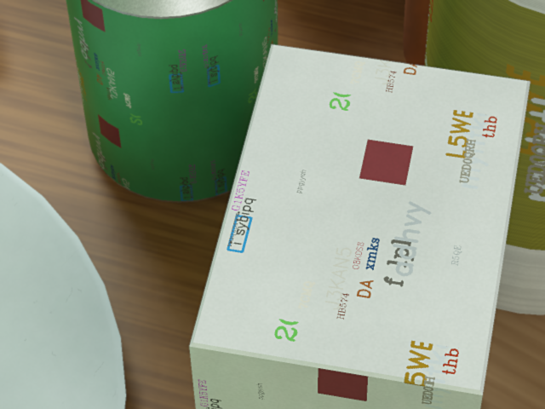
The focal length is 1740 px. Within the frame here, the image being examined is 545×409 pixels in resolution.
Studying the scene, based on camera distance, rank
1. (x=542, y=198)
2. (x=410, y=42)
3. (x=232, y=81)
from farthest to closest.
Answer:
(x=410, y=42)
(x=232, y=81)
(x=542, y=198)

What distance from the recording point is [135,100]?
1.984 feet

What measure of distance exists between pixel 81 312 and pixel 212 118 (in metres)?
0.082

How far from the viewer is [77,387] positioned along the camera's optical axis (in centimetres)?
59.0

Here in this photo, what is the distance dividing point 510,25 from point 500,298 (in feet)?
0.457

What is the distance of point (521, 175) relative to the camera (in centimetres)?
56.0

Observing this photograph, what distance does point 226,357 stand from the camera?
421 millimetres

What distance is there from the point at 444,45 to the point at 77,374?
168 millimetres

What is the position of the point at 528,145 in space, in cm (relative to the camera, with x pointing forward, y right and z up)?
(54.7, 8.1, 1.9)

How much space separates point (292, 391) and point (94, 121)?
0.233m

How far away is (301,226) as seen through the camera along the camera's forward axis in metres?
0.440

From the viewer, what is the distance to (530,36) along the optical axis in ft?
1.670

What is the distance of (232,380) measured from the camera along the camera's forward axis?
0.430 metres

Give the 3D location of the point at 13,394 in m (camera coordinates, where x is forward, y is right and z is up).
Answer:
(0.595, -0.089, -0.065)

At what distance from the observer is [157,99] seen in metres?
0.601

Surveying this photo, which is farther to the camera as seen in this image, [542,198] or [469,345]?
[542,198]

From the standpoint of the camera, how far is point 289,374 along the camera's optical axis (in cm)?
42.2

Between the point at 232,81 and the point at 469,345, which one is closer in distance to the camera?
the point at 469,345

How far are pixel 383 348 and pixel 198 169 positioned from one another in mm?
227

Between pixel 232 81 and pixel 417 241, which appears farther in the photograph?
pixel 232 81

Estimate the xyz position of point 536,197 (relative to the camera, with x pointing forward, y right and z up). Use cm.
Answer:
(56.7, 8.6, 0.2)

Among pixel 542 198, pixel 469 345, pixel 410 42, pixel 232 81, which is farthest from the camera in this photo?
pixel 410 42

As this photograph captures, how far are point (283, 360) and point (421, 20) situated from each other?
271mm
